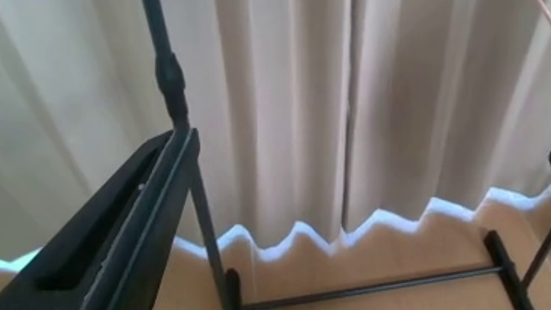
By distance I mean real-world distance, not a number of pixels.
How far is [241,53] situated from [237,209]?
523 millimetres

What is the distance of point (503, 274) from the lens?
132.0 centimetres

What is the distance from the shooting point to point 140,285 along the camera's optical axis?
0.159m

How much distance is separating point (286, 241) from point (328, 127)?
49.2 cm

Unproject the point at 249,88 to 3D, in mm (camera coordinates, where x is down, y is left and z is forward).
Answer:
(-138, 51, 1035)

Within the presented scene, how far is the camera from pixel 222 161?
1227mm

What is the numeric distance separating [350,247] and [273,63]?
0.665 meters

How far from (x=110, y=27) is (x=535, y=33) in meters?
0.858

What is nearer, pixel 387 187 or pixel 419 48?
pixel 419 48

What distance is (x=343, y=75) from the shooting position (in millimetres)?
999

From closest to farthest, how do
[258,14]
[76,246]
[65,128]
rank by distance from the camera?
[76,246] → [258,14] → [65,128]

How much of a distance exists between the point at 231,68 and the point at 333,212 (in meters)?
0.502

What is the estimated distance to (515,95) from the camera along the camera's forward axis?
112.5 centimetres

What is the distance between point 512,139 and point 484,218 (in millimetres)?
281

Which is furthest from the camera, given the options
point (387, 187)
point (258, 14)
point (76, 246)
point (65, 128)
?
point (387, 187)

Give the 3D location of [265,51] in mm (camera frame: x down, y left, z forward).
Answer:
(-205, 17, 994)

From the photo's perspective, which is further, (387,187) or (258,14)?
(387,187)

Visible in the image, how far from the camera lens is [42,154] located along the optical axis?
3.842ft

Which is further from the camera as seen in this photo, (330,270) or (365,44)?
(330,270)

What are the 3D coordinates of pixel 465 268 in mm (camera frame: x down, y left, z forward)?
(326, -546, 1359)

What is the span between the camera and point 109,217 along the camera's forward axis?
0.171 meters

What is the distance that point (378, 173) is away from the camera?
132.0 centimetres

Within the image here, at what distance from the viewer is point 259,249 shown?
1456 millimetres
